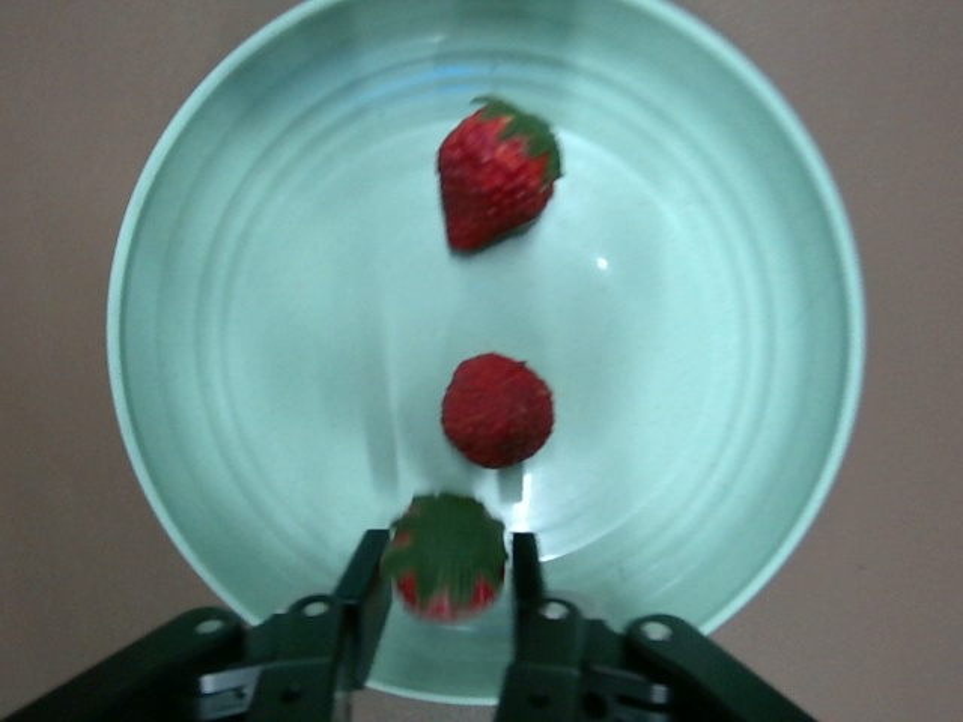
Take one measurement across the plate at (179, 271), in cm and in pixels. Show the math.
Physical size ≈ 19.7 cm
Opposite edges: (109, 301), (864, 321)
Size in pixels = √((864 − 109)² + (321 − 301)²) = 755 px
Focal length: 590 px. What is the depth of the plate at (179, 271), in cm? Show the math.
Distance from the camera = focal length × physical size ÷ size in pixels = 590 × 19.7 ÷ 755 = 15.4 cm
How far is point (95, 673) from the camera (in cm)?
9.6
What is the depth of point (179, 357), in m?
0.17
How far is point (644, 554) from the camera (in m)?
0.18
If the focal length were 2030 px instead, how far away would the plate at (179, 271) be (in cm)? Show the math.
Distance from the camera = focal length × physical size ÷ size in pixels = 2030 × 19.7 ÷ 755 = 53.0 cm
